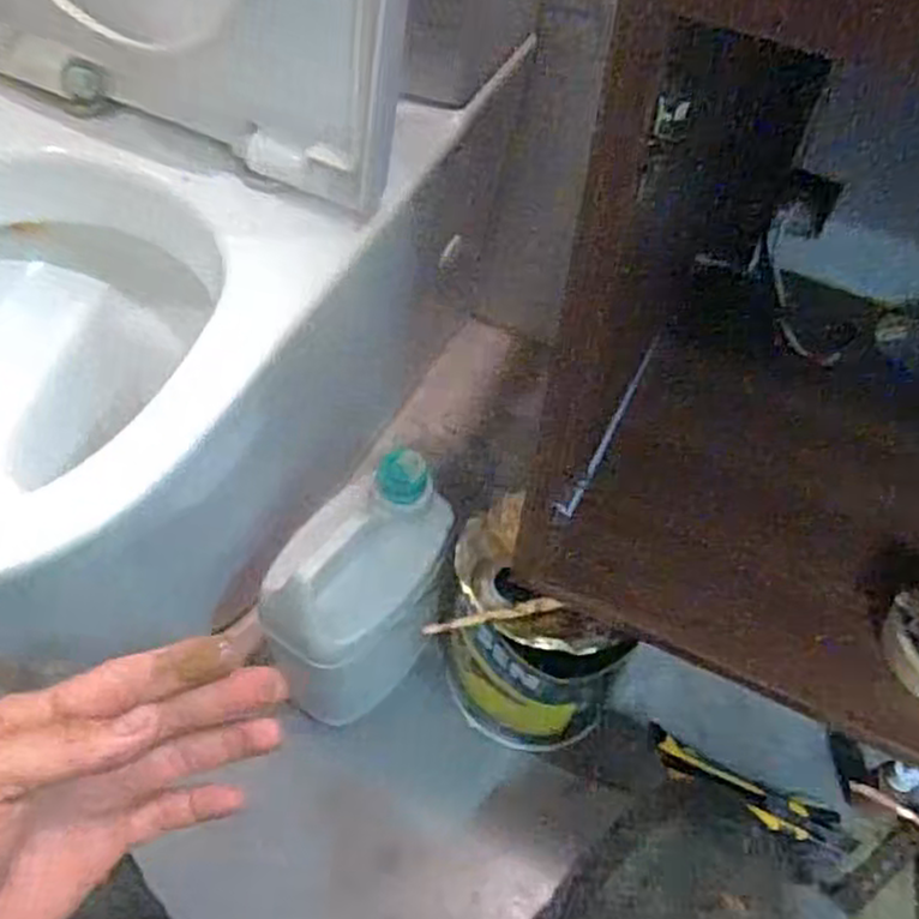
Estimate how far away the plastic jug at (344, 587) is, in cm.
76.7
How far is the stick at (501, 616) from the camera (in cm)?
66.0
